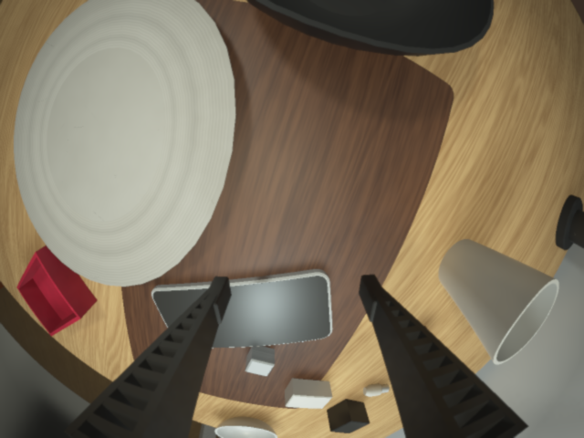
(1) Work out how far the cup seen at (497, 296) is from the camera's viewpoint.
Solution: The camera depth at the cup seen at (497, 296) is 110 millimeters.
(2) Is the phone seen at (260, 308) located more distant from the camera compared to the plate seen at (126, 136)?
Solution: yes
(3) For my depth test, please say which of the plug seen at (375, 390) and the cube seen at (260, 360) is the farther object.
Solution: Looking at the plug seen at (375, 390) and the cube seen at (260, 360), the one further back is the plug.
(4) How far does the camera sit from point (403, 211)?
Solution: From the lens, point (403, 211) is about 169 millimeters away.
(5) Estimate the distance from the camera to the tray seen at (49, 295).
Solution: The tray seen at (49, 295) appears at a camera distance of 181 millimeters.
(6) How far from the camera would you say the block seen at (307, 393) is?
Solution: The camera depth at the block seen at (307, 393) is 209 millimeters.
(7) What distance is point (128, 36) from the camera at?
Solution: Looking through the camera, point (128, 36) is about 107 millimeters away.
